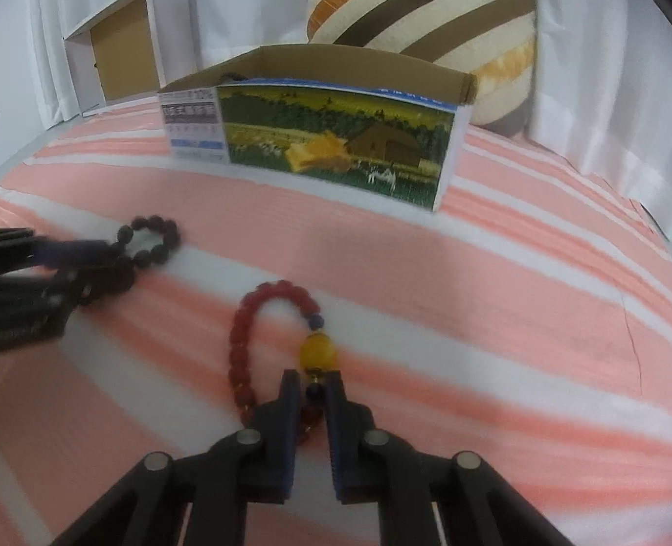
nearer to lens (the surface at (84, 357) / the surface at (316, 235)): The surface at (84, 357)
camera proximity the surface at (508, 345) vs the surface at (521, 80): The surface at (508, 345)
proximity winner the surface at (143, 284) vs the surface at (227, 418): The surface at (227, 418)
